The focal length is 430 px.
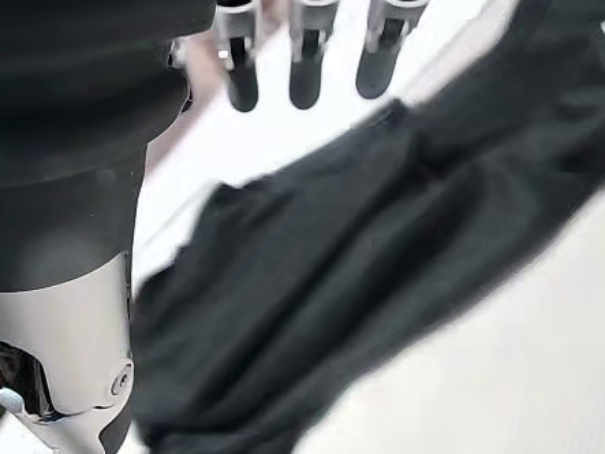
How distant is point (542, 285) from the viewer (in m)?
0.220

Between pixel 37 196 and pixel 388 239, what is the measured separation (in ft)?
0.720

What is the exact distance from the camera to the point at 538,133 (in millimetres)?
255

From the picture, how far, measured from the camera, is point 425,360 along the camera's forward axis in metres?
0.232

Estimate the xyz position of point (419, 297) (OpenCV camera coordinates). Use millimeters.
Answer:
(63, 37, 248)

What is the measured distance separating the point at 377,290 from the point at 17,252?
8.45 inches

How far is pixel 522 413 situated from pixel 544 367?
0.021 m

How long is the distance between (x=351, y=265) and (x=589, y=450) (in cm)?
12.9

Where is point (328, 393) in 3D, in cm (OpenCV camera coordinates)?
(1.4, 9.2, 25.1)

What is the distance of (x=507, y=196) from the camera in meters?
0.247

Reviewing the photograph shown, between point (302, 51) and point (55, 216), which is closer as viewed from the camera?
point (55, 216)

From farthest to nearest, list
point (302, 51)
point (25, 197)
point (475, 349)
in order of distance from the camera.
point (475, 349), point (302, 51), point (25, 197)

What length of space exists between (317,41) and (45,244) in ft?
0.410

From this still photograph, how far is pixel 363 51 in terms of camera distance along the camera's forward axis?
0.159 m

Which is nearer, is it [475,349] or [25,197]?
[25,197]

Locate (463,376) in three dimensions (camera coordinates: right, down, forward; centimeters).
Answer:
(7.3, 6.8, 21.4)

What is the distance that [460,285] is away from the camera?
0.241 m

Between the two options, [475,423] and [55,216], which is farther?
[475,423]

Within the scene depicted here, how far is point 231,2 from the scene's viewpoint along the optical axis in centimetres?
12.6

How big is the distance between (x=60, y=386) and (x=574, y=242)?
0.736 feet

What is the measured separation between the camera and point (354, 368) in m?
0.251

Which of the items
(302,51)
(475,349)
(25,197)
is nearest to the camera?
(25,197)

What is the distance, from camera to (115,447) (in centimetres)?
10.6
